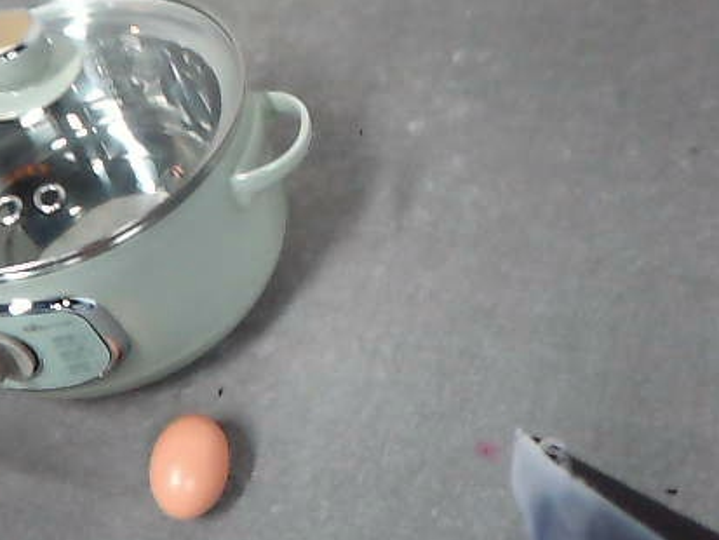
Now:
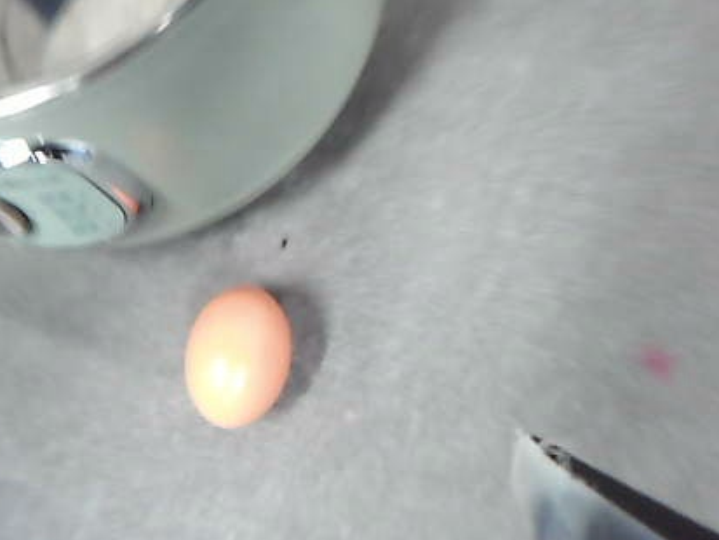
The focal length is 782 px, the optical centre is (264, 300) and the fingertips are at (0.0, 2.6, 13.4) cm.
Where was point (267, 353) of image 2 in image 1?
[211, 462]
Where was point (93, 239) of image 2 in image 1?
[82, 379]
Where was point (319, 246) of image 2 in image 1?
[246, 392]
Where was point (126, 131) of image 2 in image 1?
[118, 292]
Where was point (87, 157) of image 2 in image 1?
[91, 308]
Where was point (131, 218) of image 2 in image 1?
[113, 362]
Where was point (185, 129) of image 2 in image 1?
[160, 295]
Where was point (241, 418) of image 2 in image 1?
[192, 511]
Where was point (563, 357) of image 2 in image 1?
[423, 453]
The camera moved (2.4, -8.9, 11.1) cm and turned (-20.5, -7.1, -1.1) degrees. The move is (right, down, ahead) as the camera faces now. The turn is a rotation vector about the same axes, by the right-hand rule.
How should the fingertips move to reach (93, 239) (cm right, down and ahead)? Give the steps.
Same point in image 1: (82, 379)
Lens distortion: small
With the camera's turn undone = (82, 379) rotated by (20.5, 7.1, 1.1) degrees = (180, 93)
Shift in y = 93 - 239 = -146 px
Pixels from centre = 93 - 300 = -207 px
Depth = (focal length * move down - pixels from centre * move ahead) / shift = (782 * (-8.9) - (-207) * 11.1) / (-146) = (-6959.8 - (-2297.7)) / (-146) = -4662.1 / (-146) = 31.9 cm
Right of the camera = (x - centre x) * depth / focal length = (93 - 264) * 31.9 / 782 = -7.0 cm
Down from the camera = (y - centre y) * depth / focal length = (239 - 300) * 31.9 / 782 = -2.5 cm
Offset = (right, down, depth) - fingertips = (-7.0, -2.5, 31.9) - (0.0, 2.6, 13.4) = (-7.0, -5.1, 18.5) cm
Would the fingertips close on that exact spot? no
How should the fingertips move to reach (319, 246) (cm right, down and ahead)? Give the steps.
Same point in image 1: (246, 392)
Lens distortion: small
With the camera's turn undone = (246, 392) rotated by (20.5, 7.1, 1.1) degrees = (346, 108)
Shift in y = 108 - 246 = -138 px
Pixels from centre = 108 - 300 = -192 px
Depth = (focal length * move down - pixels from centre * move ahead) / shift = (782 * (-8.9) - (-192) * 11.1) / (-138) = (-6959.8 - (-2131.2)) / (-138) = -4828.6 / (-138) = 35.0 cm
Right of the camera = (x - centre x) * depth / focal length = (319 - 264) * 35.0 / 782 = 2.5 cm
Down from the camera = (y - centre y) * depth / focal length = (246 - 300) * 35.0 / 782 = -2.4 cm
Offset = (right, down, depth) - fingertips = (2.5, -2.4, 35.0) - (0.0, 2.6, 13.4) = (2.5, -5.0, 21.6) cm
Would the fingertips close on that exact spot? no
